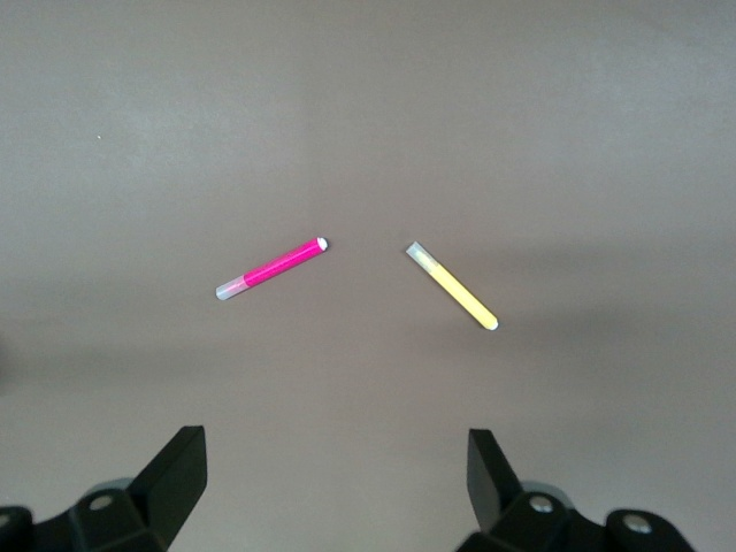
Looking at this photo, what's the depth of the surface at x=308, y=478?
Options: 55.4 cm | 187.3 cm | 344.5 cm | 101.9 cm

55.4 cm

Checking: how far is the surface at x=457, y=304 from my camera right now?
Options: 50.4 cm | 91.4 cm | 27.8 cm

50.4 cm

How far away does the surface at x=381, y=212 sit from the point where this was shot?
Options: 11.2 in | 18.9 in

18.9 in

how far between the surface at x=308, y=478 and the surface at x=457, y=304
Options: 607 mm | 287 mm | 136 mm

287 mm

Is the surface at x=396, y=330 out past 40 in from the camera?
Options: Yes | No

No

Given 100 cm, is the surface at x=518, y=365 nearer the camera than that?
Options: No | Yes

Yes

